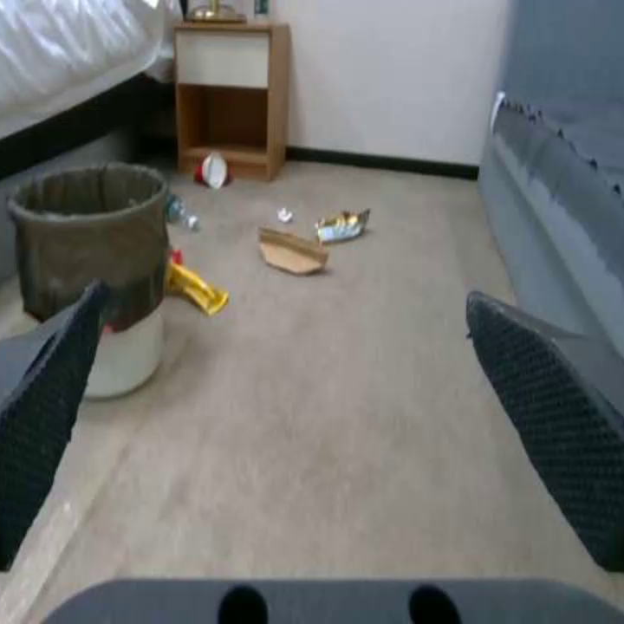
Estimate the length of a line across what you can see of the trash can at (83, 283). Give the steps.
Physical size ≈ 22.5 cm
Opposite edges: (22, 293), (165, 272)
Size in the image = sqrt((165 - 22)^2 + (293 - 272)^2) = 145 px
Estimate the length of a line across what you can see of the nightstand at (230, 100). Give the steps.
Physical size ≈ 43.3 cm
Opposite edges: (177, 100), (287, 102)
Size in the image = sqrt((287 - 177)^2 + (102 - 100)^2) = 110 px
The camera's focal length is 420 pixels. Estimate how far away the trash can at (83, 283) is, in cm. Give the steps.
Depth = focal length * physical size / size in the image = 420 * 22.5 / 145 = 65.2 cm
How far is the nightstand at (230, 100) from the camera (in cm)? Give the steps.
Depth = focal length * physical size / size in the image = 420 * 43.3 / 110 = 165.3 cm
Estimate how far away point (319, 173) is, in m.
1.732
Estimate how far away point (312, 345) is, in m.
0.864
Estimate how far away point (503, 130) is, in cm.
119.0
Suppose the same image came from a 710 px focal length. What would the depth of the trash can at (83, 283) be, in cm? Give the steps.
Depth = focal length * physical size / size in the image = 710 * 22.5 / 145 = 110.2 cm
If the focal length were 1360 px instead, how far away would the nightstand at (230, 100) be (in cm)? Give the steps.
Depth = focal length * physical size / size in the image = 1360 * 43.3 / 110 = 535.3 cm
